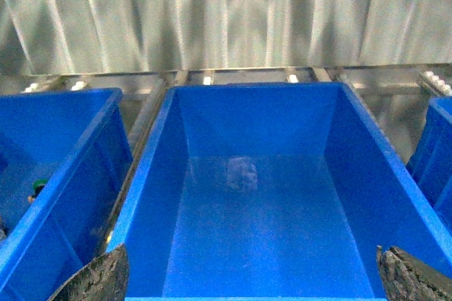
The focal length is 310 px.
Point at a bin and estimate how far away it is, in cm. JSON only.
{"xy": [269, 190], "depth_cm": 64.4}
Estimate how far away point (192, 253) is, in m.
0.523
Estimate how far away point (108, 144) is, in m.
0.577
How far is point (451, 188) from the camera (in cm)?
49.0
